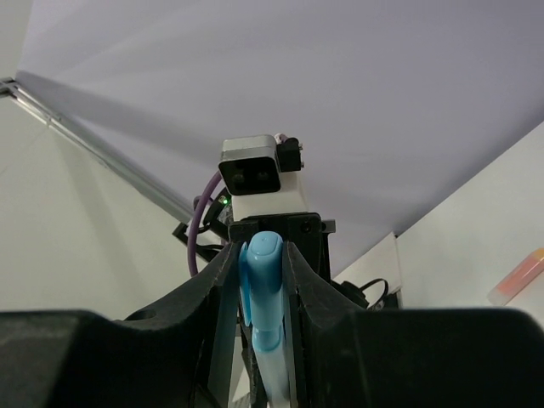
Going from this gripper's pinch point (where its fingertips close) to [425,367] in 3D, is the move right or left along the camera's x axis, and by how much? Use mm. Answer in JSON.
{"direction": "right", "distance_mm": 19}

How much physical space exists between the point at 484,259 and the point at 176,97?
60.4 cm

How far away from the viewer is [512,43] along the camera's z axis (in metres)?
0.542

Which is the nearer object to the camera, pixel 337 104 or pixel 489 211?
pixel 489 211

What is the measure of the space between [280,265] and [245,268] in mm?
15

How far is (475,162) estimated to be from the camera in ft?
2.143

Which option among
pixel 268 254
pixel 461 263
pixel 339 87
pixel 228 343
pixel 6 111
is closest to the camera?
pixel 228 343

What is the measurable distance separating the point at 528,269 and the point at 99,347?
1.583ft

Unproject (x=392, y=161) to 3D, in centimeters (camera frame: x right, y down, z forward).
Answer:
(24.4, -9.2, 69.0)

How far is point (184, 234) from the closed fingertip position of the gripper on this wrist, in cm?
44.2

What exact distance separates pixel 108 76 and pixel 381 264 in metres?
0.670

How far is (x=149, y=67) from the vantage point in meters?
0.647

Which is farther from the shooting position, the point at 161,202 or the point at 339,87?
the point at 161,202

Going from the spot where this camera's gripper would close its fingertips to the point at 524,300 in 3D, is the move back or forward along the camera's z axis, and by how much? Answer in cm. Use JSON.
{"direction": "forward", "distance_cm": 22.7}

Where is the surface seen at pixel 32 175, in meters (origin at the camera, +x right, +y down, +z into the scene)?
(-0.576, -0.074, 0.794)

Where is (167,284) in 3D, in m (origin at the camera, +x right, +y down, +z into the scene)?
(-0.281, 0.207, 0.892)

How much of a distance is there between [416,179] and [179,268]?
1.977ft

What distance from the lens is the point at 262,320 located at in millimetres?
150

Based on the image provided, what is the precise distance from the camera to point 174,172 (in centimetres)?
76.0

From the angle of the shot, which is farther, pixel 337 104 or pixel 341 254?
pixel 341 254

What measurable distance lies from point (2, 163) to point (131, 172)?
0.328m

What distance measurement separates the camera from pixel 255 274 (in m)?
0.136

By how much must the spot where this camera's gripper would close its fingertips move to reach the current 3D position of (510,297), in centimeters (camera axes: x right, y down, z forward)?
(28.5, 8.8, 24.3)

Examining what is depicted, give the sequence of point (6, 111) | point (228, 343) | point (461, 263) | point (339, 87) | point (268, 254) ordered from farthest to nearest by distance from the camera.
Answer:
1. point (6, 111)
2. point (339, 87)
3. point (461, 263)
4. point (268, 254)
5. point (228, 343)

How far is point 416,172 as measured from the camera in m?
0.691

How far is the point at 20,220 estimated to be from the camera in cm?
86.4

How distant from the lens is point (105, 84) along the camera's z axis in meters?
0.681
